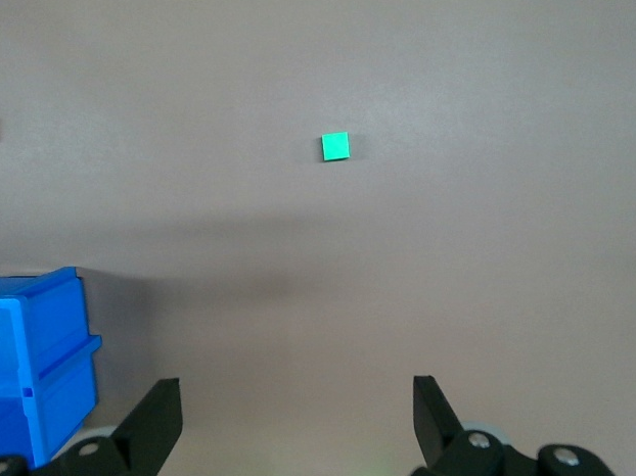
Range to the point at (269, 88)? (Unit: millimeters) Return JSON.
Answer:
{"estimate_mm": 563}
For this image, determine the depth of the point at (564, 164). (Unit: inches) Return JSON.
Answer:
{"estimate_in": 22.2}
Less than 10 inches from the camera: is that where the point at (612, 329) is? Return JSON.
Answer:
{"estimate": false}
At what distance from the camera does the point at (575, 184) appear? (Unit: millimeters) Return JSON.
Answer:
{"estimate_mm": 569}
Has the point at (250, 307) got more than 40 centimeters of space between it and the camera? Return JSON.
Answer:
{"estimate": true}
